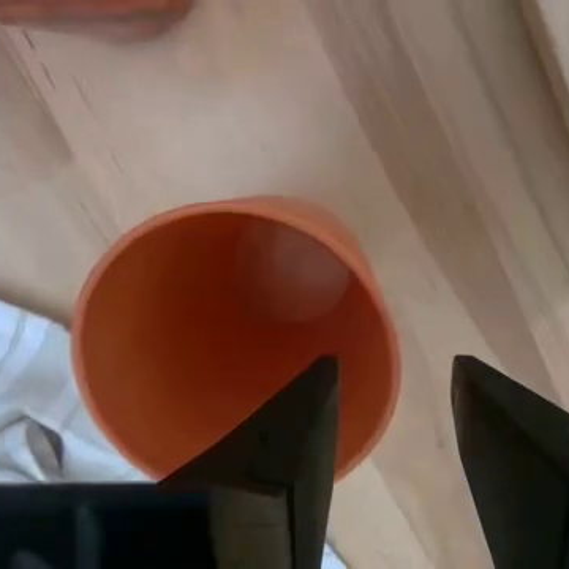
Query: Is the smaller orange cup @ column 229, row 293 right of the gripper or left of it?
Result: Left.
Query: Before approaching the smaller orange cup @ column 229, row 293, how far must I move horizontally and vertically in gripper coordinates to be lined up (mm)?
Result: 62 mm to the left, then 21 mm down.
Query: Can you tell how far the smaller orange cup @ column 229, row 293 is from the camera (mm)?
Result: 214 mm.
